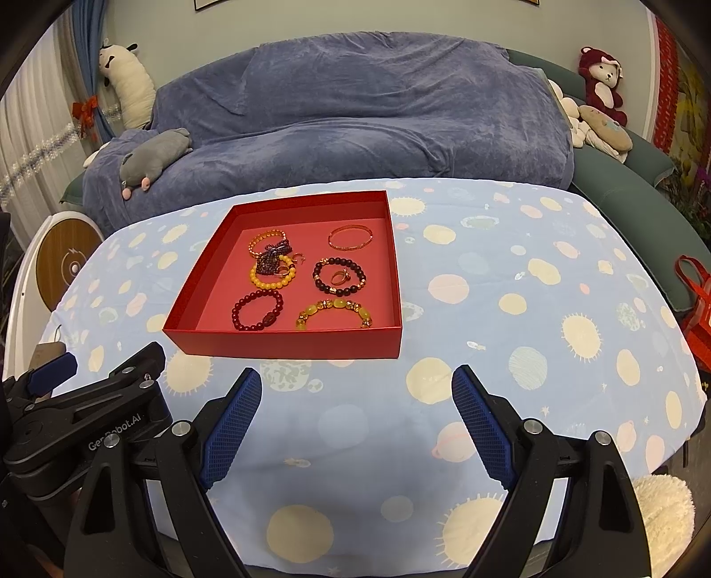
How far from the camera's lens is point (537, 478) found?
0.153 ft

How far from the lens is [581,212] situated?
0.417 meters

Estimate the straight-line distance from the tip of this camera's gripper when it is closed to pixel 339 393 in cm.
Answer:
11.6

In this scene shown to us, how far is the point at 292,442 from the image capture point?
0.205 m

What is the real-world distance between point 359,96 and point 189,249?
1062 millimetres

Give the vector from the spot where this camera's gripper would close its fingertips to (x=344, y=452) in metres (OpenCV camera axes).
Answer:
(-0.011, 0.087, 0.068)

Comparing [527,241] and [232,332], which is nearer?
[232,332]

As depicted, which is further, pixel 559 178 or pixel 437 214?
pixel 559 178

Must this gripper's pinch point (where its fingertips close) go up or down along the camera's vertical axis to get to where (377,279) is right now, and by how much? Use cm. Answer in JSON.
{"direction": "up", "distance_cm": 5.9}

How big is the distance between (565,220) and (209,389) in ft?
2.013

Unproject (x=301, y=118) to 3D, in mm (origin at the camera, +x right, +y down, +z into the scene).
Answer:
(-253, -831, 1055)

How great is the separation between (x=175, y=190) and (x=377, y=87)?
3.217ft

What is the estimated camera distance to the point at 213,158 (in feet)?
2.973

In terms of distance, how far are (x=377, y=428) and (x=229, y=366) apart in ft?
0.524

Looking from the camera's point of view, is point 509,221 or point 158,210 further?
point 158,210

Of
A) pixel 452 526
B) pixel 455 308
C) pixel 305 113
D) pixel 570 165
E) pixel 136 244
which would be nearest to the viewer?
pixel 452 526

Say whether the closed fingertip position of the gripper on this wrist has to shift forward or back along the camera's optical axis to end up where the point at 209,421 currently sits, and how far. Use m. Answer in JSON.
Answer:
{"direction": "back", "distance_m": 0.057}

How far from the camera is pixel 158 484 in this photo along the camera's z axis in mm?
166

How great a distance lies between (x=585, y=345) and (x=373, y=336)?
24.9 cm

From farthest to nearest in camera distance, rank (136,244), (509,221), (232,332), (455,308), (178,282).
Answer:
(136,244), (509,221), (178,282), (455,308), (232,332)

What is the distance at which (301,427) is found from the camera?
0.703 ft

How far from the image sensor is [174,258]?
398 mm

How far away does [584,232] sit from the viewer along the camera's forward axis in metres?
0.370

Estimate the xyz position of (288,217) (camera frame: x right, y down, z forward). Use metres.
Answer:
(-0.106, -0.127, 0.406)

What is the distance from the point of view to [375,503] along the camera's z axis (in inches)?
6.59

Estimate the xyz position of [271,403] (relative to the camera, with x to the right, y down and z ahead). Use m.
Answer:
(-0.078, 0.094, 0.231)

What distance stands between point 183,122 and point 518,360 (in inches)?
70.12
